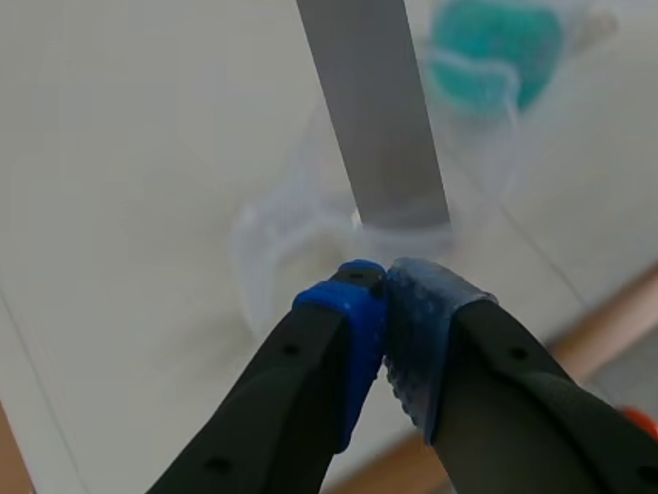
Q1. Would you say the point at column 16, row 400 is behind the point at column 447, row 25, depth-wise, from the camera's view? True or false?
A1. False

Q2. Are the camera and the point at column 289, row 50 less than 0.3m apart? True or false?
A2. False

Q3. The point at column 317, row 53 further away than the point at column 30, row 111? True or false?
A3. False

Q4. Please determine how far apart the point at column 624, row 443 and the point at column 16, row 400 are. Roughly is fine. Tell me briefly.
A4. About 0.30m apart.

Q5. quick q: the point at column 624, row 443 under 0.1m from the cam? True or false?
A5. True

